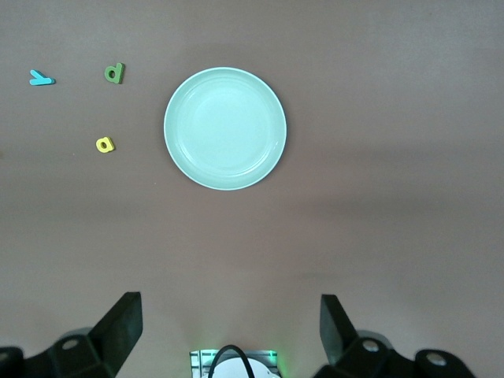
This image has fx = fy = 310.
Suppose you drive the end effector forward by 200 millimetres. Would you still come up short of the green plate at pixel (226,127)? Yes
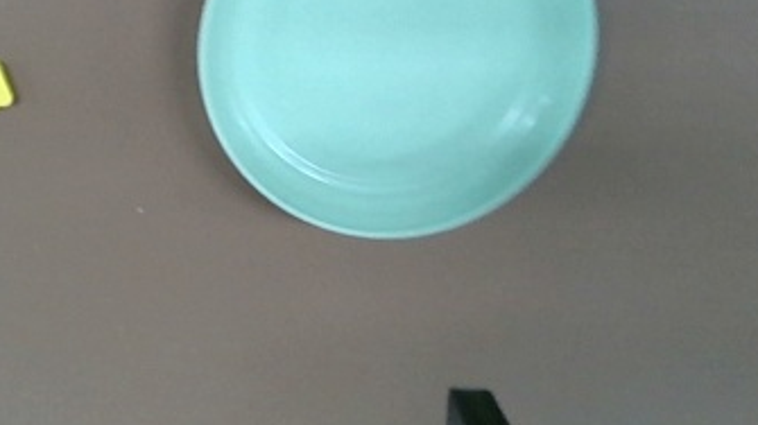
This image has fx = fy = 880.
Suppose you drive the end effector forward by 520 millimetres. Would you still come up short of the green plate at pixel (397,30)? No
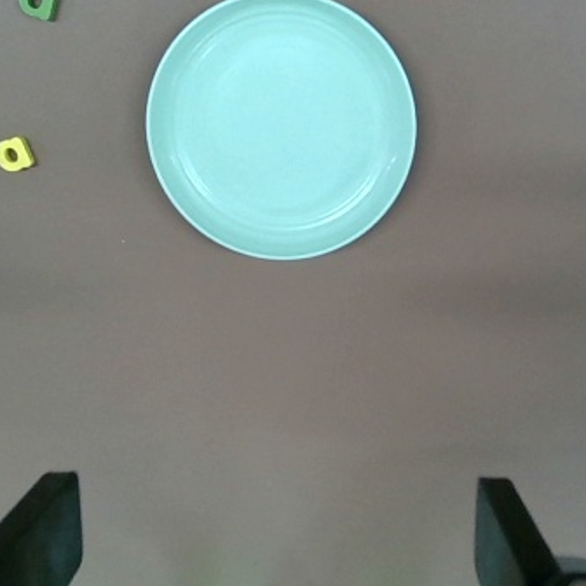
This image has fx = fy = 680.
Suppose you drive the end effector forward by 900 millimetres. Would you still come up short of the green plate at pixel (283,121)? No
